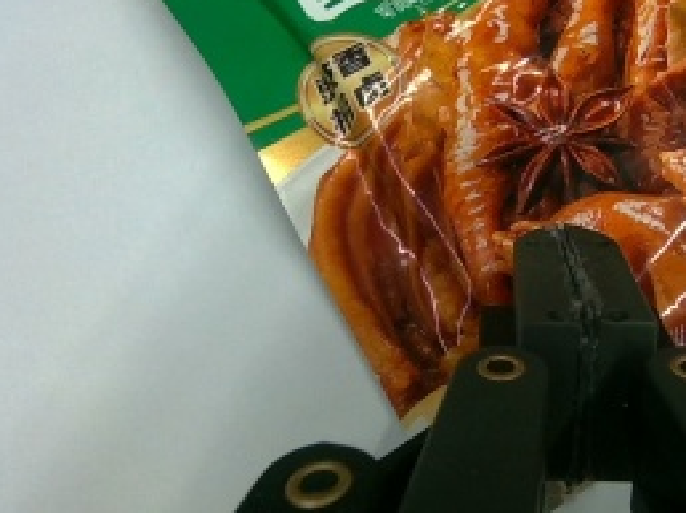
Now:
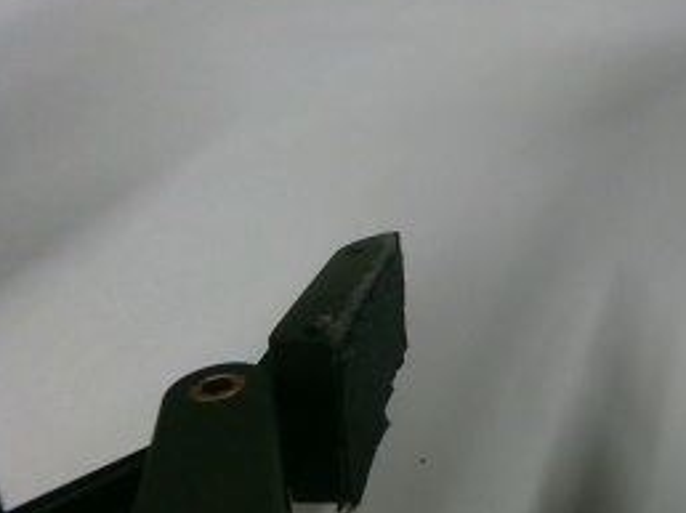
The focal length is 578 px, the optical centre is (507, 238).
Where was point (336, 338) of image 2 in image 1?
on the gripper
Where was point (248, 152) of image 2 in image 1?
[304, 369]
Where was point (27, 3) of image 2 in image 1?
out of view
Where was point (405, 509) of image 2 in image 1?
out of view
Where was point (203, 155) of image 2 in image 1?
[224, 373]
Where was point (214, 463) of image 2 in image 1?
on the gripper
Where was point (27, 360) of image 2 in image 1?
out of view
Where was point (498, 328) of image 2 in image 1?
out of view
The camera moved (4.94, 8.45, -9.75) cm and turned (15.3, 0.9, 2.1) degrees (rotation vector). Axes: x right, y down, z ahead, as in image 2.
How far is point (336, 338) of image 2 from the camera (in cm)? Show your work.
In image 1: it moves with the camera, so can't triangulate
Estimated depth ≈ 6.9 cm
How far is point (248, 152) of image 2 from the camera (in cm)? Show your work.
In image 1: (304, 369)
Lens distortion: small
With the camera's turn undone = (304, 369) rotated by (-15.3, -0.9, -2.1) degrees = (280, 556)
Parallax in y = 556 − 152 = 404 px
Pixels from centre = 556 − 238 = 318 px
Depth = (focal length × move down − pixels from centre × move ahead) / parallax = (578 × 8.45 − 318 × (-9.75)) / 404 = (4884.1 − (-3100.5)) / 404 = 7984.6 / 404 = 19.8 cm
